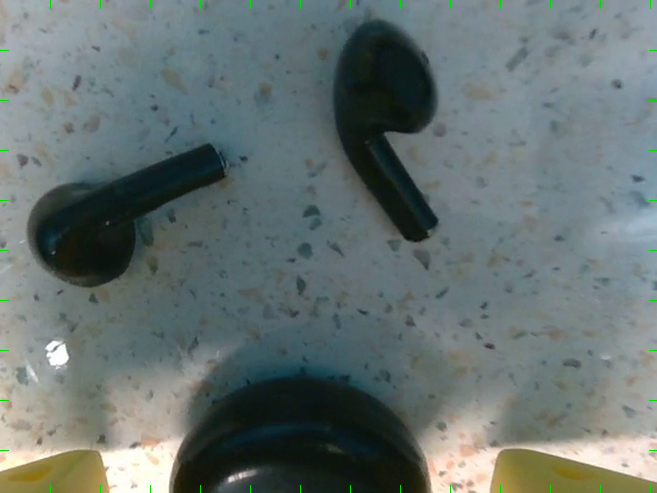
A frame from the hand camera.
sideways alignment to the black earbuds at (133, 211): 2.4cm to the left
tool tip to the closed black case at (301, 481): 1.0cm
